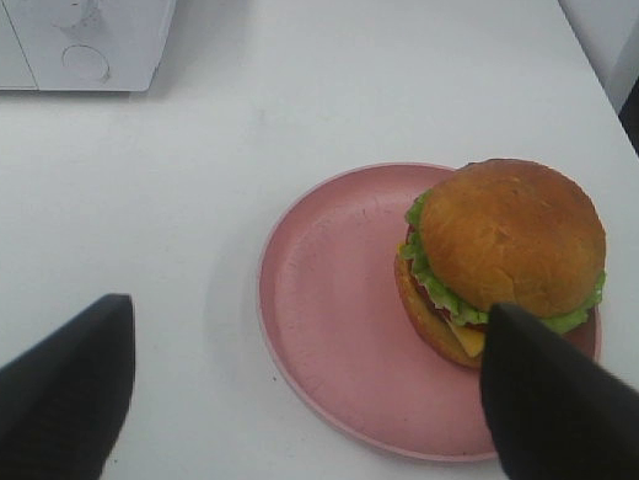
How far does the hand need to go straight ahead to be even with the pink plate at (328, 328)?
About 22.3 centimetres
